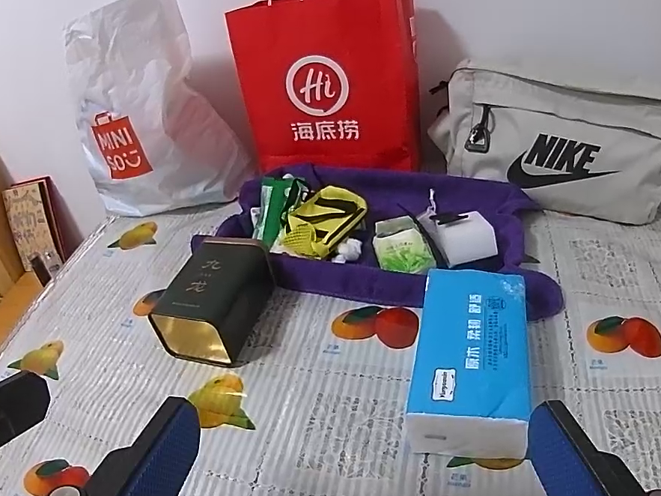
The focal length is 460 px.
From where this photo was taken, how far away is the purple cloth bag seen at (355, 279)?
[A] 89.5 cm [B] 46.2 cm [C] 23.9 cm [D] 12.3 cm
B
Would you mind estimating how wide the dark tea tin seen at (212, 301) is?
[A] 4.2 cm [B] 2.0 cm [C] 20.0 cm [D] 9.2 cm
D
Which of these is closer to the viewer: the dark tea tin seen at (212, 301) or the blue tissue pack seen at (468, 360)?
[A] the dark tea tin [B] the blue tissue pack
B
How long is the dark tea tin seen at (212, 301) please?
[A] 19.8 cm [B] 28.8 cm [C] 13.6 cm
C
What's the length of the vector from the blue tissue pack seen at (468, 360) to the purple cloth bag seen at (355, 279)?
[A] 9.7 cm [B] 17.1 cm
B
